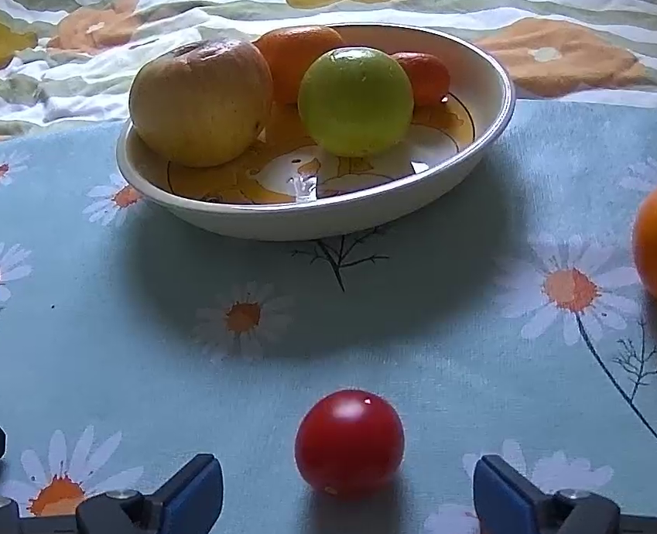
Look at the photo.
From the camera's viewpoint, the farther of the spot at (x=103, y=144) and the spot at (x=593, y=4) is the spot at (x=593, y=4).
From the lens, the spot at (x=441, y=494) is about 16.2 cm away.
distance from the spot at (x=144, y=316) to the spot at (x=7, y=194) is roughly 18.5 cm
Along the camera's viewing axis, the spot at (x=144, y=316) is 23.6 cm out.
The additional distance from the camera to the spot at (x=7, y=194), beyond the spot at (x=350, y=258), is 9.9 cm.
